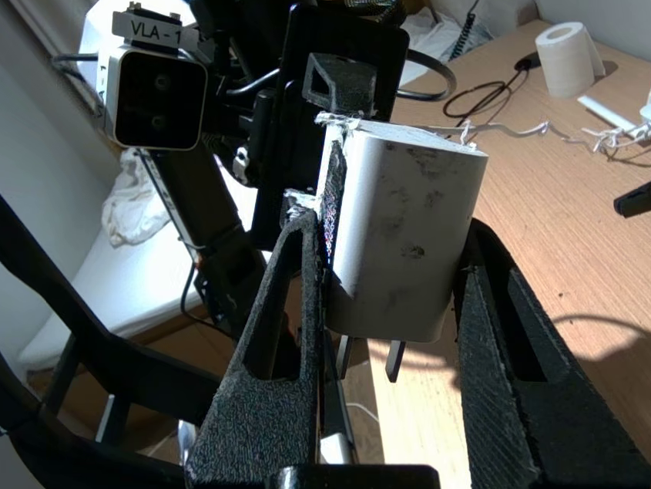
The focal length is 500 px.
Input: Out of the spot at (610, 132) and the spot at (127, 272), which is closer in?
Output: The spot at (610, 132).
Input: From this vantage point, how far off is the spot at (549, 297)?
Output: 51.5 centimetres.
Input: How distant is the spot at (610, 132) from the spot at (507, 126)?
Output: 19.2 centimetres.
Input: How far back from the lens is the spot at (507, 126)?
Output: 84.1 centimetres.
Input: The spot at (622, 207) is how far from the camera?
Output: 55.0 centimetres.
